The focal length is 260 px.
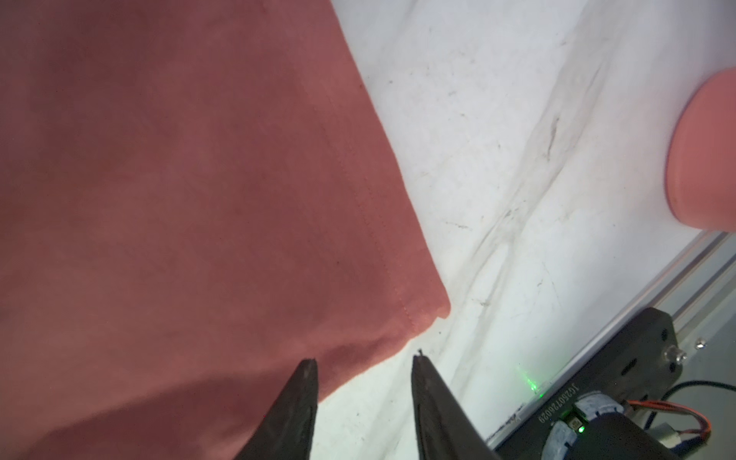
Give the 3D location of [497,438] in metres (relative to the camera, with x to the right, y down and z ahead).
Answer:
(0.089, 0.130, 0.170)

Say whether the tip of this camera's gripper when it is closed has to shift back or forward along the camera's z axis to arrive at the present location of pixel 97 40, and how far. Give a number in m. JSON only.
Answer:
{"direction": "back", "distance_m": 0.017}

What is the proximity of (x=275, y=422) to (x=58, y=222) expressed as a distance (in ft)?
0.299

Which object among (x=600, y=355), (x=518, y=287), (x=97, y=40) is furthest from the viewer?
(x=600, y=355)

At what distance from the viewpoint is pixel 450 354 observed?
0.146 metres

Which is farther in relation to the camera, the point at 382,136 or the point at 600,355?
the point at 600,355

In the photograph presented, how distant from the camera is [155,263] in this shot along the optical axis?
0.306 ft

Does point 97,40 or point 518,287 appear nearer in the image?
point 97,40

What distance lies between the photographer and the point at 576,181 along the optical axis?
0.146 m

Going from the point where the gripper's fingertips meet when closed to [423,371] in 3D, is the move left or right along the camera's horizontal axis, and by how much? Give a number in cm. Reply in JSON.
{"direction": "right", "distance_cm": 1.9}

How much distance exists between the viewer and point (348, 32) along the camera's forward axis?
3.86 inches

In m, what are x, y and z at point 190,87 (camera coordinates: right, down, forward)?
(-0.058, -0.044, 0.087)

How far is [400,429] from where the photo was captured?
0.484ft

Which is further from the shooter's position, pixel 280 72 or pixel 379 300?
pixel 379 300

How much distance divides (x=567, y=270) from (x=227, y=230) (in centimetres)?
18.9

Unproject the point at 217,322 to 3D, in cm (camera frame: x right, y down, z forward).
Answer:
(-6.0, 3.6, 10.5)

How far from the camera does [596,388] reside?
0.602 feet

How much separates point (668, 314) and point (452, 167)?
0.202m

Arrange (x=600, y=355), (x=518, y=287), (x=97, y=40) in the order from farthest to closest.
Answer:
(x=600, y=355)
(x=518, y=287)
(x=97, y=40)

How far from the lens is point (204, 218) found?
95 mm

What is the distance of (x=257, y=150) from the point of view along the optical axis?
0.317 feet

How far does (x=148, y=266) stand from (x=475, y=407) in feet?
0.607

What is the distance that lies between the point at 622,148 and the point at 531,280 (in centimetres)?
8.8

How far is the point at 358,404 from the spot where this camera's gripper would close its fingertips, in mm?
55

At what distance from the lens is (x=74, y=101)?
7.9 cm

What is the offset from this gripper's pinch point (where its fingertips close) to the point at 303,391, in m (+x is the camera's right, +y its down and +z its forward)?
(-0.018, -0.005, -0.019)
